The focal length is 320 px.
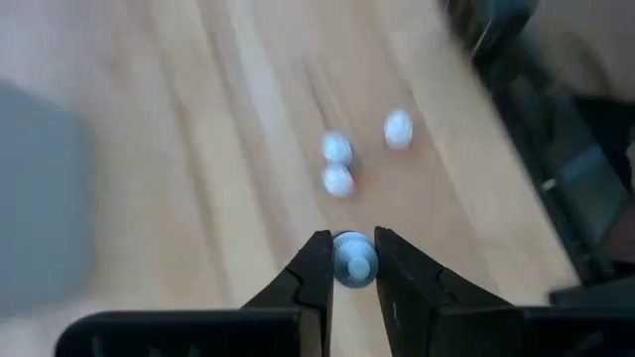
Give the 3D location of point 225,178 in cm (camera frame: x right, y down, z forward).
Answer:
(-7.6, -0.3, 25.9)

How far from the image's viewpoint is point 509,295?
7.96 inches

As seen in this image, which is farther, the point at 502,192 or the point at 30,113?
the point at 30,113

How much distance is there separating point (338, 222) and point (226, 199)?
0.302 ft

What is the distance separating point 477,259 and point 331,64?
0.580ft

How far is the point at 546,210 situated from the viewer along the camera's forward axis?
205mm

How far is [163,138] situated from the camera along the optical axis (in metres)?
0.279

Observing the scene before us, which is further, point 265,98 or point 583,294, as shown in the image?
point 265,98

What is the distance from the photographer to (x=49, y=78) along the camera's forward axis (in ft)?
1.054

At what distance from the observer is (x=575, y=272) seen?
0.196 meters

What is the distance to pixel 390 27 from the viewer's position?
0.811 feet

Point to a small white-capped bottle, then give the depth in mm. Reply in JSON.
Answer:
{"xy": [353, 259], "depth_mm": 93}

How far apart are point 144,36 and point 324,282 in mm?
328

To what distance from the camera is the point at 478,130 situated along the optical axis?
22.1cm

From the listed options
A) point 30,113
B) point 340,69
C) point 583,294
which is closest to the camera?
point 583,294

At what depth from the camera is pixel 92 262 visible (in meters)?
0.275

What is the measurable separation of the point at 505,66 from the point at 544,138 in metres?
0.055

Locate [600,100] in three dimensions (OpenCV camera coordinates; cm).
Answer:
(18.3, -5.3, 20.7)
